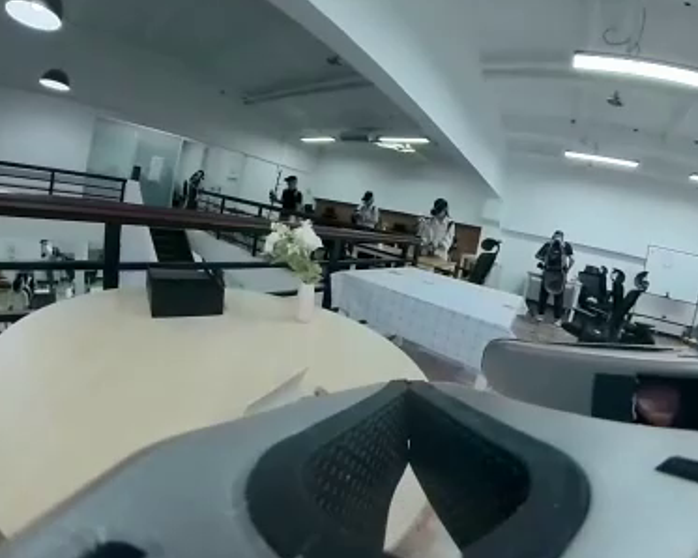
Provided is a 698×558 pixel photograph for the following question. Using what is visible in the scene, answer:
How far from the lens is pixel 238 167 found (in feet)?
16.379

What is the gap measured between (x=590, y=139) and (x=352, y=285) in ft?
15.022

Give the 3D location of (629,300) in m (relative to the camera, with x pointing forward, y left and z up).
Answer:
(1.700, -2.342, -0.266)

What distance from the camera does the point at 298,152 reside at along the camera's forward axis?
18.275 feet

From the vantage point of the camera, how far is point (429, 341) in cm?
128.9

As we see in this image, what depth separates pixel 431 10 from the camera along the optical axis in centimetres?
153.1

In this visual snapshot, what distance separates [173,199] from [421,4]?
473.8 centimetres

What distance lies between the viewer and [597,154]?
2.964m

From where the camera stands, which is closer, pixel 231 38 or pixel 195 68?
pixel 231 38

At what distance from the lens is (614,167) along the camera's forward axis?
3.253 meters

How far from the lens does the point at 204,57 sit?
344.2cm

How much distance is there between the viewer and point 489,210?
4.531m

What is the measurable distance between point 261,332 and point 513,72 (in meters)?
3.486

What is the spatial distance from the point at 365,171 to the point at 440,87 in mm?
3507

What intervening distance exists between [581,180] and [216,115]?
6.573 metres

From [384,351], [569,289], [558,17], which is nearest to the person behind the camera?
[384,351]

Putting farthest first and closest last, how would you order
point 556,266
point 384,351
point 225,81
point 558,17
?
point 225,81
point 556,266
point 558,17
point 384,351

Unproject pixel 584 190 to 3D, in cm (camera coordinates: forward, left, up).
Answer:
(360.8, -396.9, 144.9)

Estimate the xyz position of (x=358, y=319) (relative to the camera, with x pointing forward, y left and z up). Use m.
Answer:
(1.522, -0.047, -0.216)

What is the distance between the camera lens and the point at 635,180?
3.086 m

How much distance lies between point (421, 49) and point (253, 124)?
431.4 cm

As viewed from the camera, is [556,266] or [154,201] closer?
[556,266]

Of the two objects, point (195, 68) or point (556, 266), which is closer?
point (556, 266)
